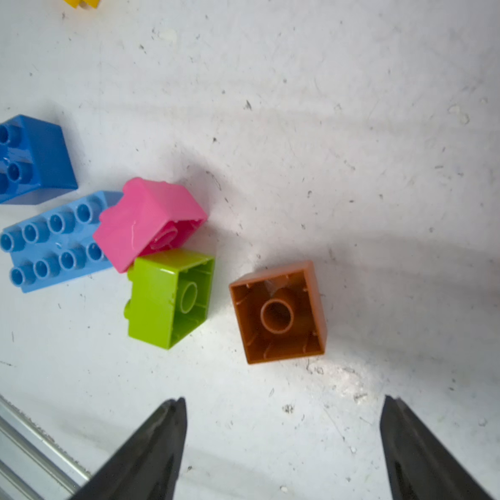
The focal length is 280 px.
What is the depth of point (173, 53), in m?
0.127
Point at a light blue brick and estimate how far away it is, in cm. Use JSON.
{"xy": [53, 243], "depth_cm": 13.2}
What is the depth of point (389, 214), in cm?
11.7
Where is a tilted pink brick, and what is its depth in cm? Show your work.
Location: (148, 222)
Endpoints: (104, 252), (186, 189)
Apparent span = √((186 - 104)² + (252 - 189)²) = 103 px
True span ≈ 4.1 cm
Distance = focal length · true span / apparent span = 280 · 4.1 / 103 = 11.1 cm
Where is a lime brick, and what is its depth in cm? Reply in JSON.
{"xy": [170, 298], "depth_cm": 10.9}
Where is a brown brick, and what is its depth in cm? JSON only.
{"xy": [278, 312], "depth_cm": 11.8}
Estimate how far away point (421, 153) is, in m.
0.111
